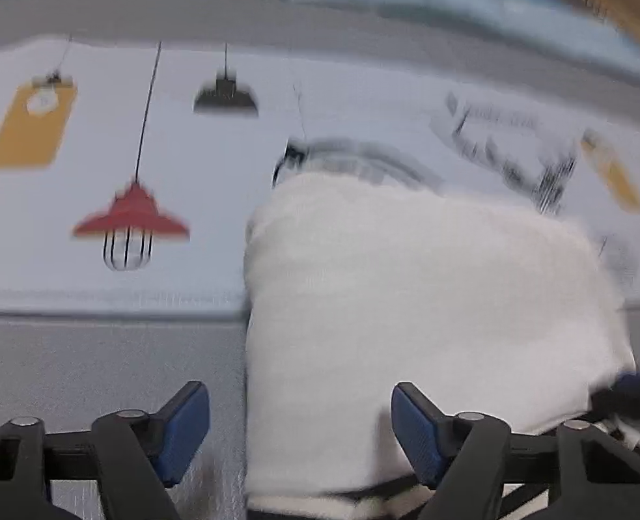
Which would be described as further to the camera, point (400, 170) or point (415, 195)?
point (400, 170)

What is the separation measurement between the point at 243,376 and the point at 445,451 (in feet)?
0.574

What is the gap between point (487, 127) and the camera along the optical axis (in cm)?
47.6

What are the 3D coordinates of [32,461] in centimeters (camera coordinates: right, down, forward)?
(-5.1, 3.6, 7.0)

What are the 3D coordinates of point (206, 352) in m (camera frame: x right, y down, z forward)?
(-0.063, 0.051, 0.261)

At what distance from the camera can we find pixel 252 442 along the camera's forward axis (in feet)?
0.607

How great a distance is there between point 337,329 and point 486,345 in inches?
2.64

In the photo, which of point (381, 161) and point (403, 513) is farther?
point (381, 161)

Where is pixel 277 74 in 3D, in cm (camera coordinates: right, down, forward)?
(-4.1, -18.1, 44.7)

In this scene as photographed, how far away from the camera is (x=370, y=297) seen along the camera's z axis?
0.675ft

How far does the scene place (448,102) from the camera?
19.23 inches

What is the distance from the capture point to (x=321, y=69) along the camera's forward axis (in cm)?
47.0

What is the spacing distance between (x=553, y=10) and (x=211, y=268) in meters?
0.945

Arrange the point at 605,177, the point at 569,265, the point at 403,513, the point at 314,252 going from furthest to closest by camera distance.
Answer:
the point at 605,177, the point at 569,265, the point at 314,252, the point at 403,513

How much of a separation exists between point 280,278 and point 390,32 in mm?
478

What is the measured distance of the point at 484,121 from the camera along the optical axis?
483 mm

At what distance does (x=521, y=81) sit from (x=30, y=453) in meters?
0.659

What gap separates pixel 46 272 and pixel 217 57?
285 millimetres

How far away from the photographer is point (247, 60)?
45.1 centimetres

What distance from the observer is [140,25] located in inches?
18.20

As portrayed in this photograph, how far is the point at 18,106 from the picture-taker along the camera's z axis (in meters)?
0.345

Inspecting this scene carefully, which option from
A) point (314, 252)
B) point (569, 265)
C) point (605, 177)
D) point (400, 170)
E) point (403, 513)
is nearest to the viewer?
point (403, 513)

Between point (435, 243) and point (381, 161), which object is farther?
point (381, 161)
